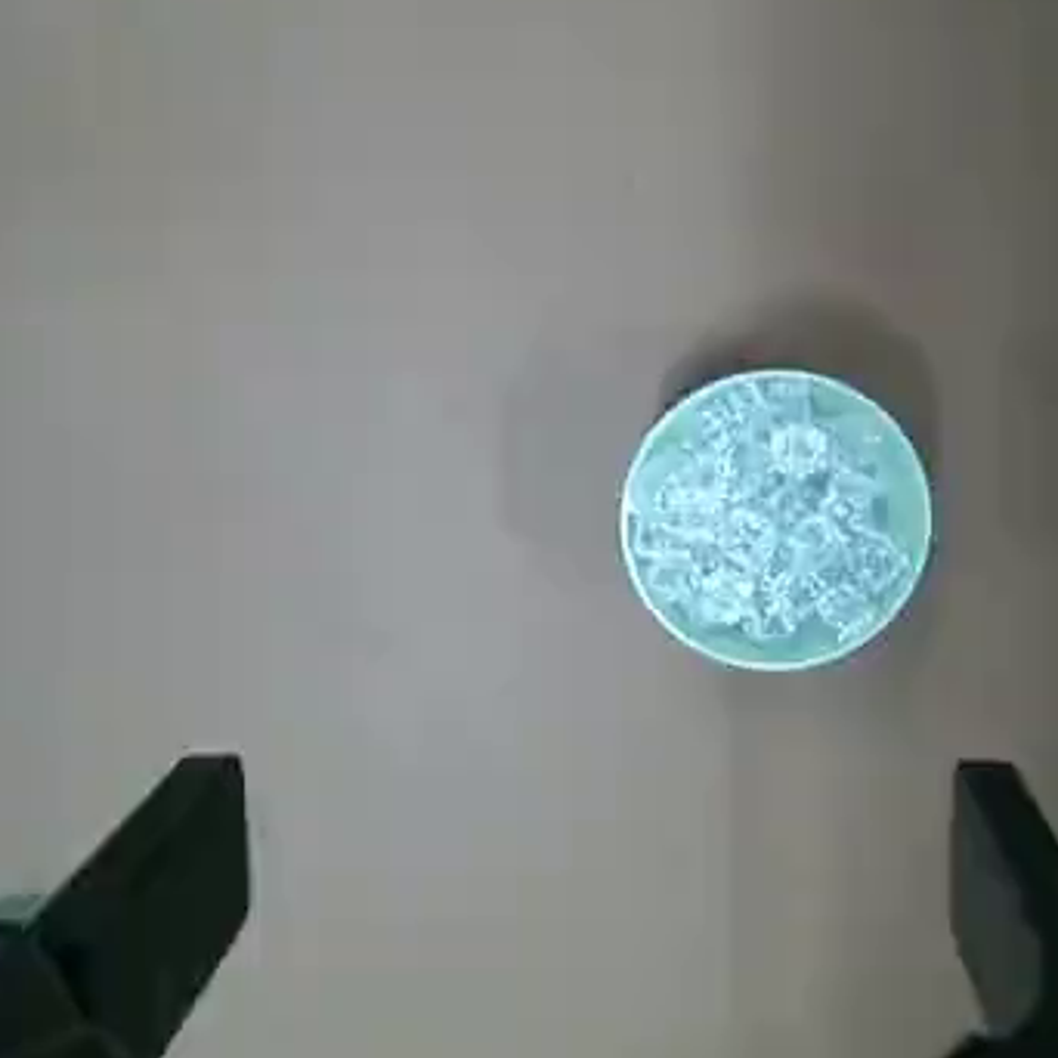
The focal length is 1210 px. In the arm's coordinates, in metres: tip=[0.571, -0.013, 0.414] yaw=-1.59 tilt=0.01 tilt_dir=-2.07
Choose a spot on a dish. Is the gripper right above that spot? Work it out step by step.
Dish: pixel (781, 515)
Spot straight below the gripper: (657, 382)
Gap right in the image ≈ 0.055 m
Gap up in the image ≈ -0.054 m
Image right, in the arm's axes = (cos(yaw), sin(yaw)) = (cos(-1.59), sin(-1.59)) = (-0.019, -1.000)
Image up, in the arm's axes = (-sin(yaw), cos(yaw)) = (1.000, -0.019)
Move = gap right · image right + gap up · image up = 0.055 · (-0.019, -1.000) + (-0.054) · (1.000, -0.019) = (-0.055, -0.054) m
Goal = tip + move = (0.571, -0.013) + (-0.055, -0.054) = (0.516, -0.067) m
Length of the move = √((-0.055)² + (-0.054)²) = 0.077 m
Lined up (within 0.02 m)? 0.077 ≥ 0.02, so no
